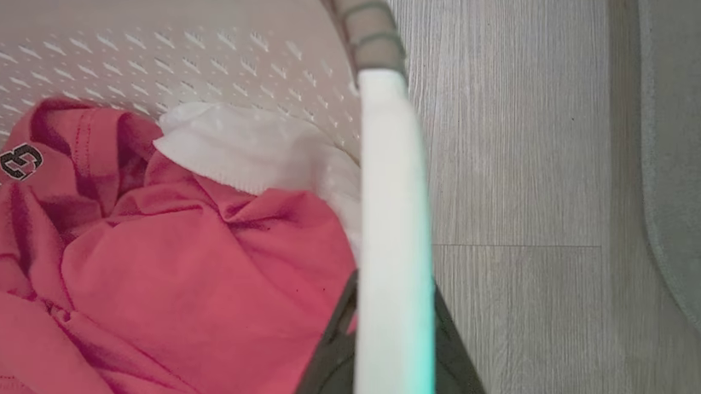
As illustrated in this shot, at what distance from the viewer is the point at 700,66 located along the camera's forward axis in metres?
0.190

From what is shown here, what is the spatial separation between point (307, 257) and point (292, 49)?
80 mm

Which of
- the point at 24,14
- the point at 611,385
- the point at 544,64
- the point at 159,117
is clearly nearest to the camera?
the point at 24,14

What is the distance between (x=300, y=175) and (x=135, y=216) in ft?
0.247

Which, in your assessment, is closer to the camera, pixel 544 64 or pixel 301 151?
pixel 301 151

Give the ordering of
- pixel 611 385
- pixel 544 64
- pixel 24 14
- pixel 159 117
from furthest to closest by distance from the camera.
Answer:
1. pixel 544 64
2. pixel 611 385
3. pixel 159 117
4. pixel 24 14

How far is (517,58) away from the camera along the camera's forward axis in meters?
0.395

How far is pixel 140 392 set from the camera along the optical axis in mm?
161

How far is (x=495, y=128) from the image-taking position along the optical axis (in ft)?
1.275

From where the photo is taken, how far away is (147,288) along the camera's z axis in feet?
0.561

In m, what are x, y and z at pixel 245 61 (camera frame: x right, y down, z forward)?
(-0.040, -0.052, 0.166)

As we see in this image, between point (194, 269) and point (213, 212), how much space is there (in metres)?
0.024

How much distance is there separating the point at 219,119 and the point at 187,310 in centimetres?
8.0

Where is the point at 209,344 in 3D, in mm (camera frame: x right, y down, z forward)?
(-55, 58, 168)

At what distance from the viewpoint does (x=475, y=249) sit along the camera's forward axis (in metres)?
0.373

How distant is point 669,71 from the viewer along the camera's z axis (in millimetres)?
219

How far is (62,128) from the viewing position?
198 mm

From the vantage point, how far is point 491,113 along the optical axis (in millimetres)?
392

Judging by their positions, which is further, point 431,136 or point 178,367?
point 431,136

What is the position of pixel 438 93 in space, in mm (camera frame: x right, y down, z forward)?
(87, -102, 409)

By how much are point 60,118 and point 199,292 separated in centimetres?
10.6

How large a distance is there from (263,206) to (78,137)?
9.2 cm

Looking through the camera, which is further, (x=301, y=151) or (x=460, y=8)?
(x=460, y=8)
